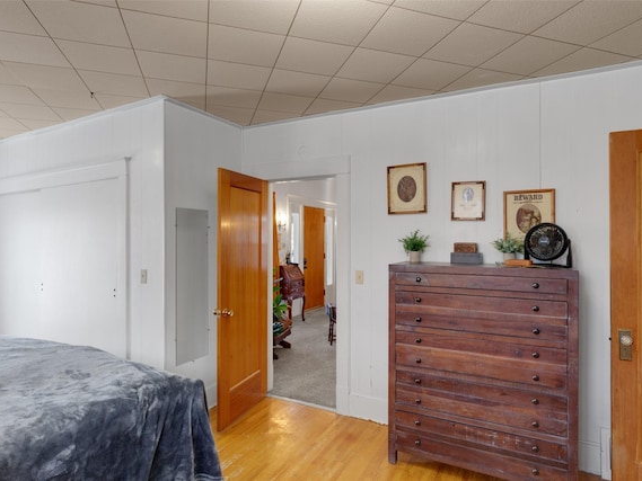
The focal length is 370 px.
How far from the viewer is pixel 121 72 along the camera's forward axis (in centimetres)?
249

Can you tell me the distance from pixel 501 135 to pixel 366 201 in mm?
1133

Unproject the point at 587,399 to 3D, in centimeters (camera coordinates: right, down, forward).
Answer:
(176, 105, 241)

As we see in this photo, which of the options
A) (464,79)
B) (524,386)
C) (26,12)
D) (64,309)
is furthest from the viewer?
(64,309)

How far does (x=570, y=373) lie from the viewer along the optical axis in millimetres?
2057

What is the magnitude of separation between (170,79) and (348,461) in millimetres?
2970

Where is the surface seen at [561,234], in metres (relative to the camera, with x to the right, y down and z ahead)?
(1.52, -0.03, 2.31)

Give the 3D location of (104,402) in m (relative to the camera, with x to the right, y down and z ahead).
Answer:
(-0.98, 0.74, 1.66)

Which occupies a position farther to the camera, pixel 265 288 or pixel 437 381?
pixel 265 288

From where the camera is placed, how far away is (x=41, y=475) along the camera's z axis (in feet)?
4.59

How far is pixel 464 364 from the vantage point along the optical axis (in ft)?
7.60

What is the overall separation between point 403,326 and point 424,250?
701mm

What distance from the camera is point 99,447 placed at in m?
1.58

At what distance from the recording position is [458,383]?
233 centimetres

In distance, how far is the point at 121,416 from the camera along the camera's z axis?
1.67 metres

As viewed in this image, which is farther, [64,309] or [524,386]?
[64,309]

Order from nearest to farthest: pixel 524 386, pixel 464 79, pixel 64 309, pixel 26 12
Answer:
pixel 26 12 → pixel 524 386 → pixel 464 79 → pixel 64 309

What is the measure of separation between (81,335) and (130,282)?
2.86 ft

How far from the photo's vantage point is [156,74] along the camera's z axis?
253 cm

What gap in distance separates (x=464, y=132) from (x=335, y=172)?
1098 millimetres

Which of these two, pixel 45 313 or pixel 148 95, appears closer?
pixel 148 95

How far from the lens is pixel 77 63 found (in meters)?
2.37

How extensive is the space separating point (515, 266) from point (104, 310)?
3342 mm
